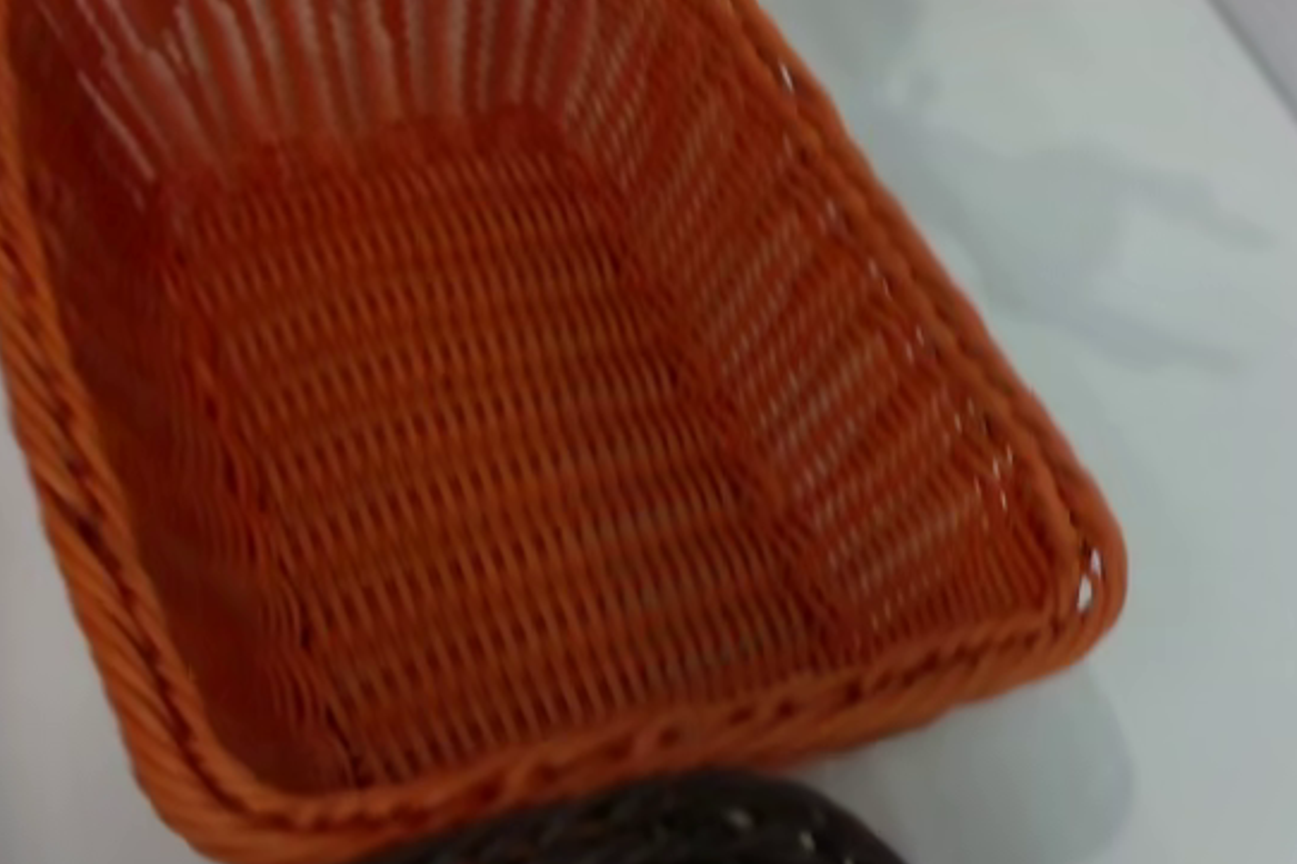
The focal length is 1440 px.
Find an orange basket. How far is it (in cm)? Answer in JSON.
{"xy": [515, 422], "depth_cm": 38.1}
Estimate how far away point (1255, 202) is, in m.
0.490
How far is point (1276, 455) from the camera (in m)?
0.426
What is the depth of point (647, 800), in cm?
24.2
